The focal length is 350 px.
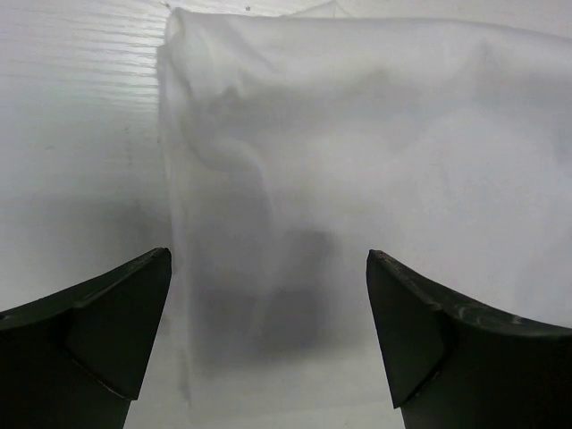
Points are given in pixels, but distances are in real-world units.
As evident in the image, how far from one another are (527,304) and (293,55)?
248mm

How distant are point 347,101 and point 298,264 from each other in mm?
98

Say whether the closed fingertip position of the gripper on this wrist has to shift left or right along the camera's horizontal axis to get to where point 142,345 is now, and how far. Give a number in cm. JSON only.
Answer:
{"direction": "left", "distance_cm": 4.2}

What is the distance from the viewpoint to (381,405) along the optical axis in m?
0.260

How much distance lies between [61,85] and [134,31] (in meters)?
0.042

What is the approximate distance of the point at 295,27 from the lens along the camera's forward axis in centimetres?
17.5

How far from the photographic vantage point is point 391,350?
0.116 meters

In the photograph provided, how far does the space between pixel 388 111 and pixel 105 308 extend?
0.171m

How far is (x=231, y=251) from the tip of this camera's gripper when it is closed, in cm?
5.7

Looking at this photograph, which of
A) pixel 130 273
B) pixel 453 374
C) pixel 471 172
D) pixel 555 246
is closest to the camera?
pixel 453 374

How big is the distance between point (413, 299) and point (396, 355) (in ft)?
0.085

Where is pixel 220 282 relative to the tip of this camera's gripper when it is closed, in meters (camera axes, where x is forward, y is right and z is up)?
(0.057, -0.029, -0.021)

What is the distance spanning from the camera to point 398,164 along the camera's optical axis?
0.680 feet

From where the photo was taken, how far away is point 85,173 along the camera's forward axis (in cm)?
17.5

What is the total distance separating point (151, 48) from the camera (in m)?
0.165

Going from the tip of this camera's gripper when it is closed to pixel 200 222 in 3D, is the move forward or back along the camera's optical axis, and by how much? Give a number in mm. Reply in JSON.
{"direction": "forward", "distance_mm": 44}

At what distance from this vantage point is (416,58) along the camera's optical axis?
0.628 ft

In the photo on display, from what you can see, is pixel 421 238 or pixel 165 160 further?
pixel 421 238

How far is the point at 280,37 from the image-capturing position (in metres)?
0.175

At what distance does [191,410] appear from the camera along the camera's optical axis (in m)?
0.228

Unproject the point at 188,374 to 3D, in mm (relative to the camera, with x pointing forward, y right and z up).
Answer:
(220, -57, -98)

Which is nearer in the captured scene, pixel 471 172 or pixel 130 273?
pixel 130 273

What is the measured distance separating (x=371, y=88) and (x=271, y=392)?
20.3 cm

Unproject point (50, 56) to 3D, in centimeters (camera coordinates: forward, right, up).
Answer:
(15.8, -10.4, 7.4)

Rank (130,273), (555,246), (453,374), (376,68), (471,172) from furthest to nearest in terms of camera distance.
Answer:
(555,246) > (471,172) > (376,68) > (130,273) > (453,374)

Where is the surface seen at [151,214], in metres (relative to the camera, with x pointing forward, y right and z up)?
(0.187, -0.068, 0.002)

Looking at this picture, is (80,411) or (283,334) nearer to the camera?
(80,411)
